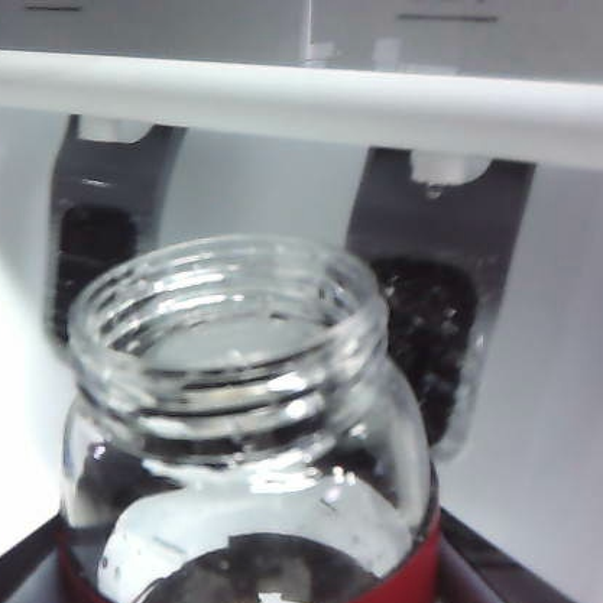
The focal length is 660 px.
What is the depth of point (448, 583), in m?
0.087
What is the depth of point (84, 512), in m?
0.086
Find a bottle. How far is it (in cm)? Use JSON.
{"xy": [250, 545], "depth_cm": 8.0}
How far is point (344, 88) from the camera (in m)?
0.144
